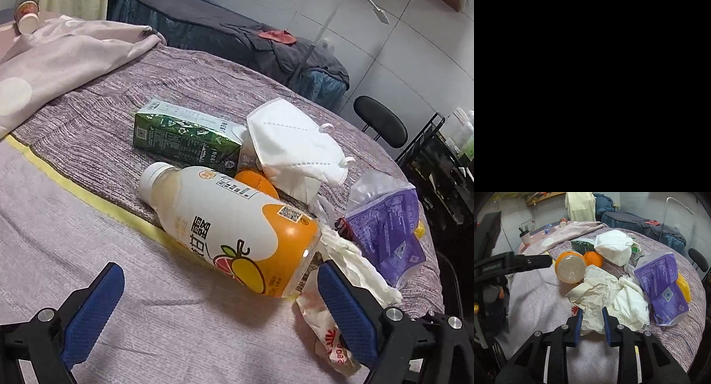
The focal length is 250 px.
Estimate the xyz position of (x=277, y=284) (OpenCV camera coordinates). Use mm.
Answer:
(24, 54, 136)

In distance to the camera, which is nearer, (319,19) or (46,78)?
(46,78)

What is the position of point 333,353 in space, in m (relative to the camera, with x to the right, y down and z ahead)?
(0.072, 0.116, 0.140)

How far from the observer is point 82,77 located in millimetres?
303

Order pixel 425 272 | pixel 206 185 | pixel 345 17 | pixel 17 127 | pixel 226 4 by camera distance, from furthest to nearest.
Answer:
pixel 226 4 → pixel 345 17 → pixel 425 272 → pixel 17 127 → pixel 206 185

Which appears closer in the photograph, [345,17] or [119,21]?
[345,17]

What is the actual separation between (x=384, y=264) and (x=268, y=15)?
5.705ft

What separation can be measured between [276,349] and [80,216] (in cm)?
19.2

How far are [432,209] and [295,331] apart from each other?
2.832 ft

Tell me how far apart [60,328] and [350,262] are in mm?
228

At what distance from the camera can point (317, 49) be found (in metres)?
1.000

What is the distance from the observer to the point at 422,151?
2.237 ft

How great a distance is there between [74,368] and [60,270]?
0.074 metres

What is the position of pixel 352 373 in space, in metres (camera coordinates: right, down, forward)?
(0.091, 0.139, 0.137)

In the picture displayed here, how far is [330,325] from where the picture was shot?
151mm

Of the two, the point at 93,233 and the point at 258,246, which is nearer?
the point at 258,246

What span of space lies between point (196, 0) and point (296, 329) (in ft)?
6.025

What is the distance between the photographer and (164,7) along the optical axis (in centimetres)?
104.9

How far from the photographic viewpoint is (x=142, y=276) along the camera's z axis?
0.543 feet

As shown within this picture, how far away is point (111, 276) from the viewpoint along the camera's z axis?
0.098m

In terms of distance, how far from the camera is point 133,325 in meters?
0.139

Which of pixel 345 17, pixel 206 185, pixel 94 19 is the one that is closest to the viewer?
pixel 206 185

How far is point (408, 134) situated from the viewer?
1.064 m
